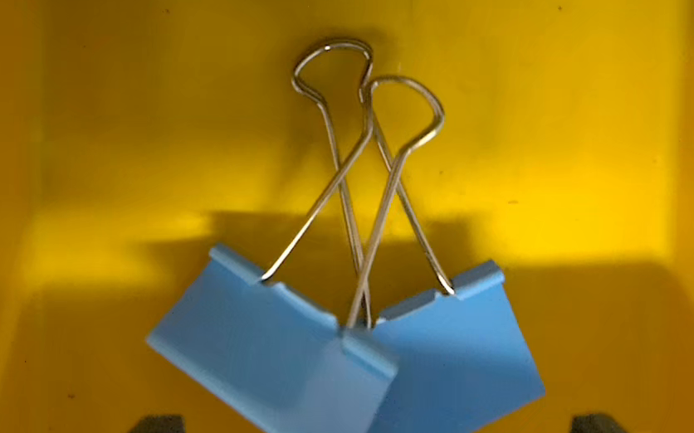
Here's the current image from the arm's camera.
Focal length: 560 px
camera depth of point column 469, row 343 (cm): 14.7
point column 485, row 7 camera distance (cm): 13.7
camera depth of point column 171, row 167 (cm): 13.1
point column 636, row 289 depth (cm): 16.2
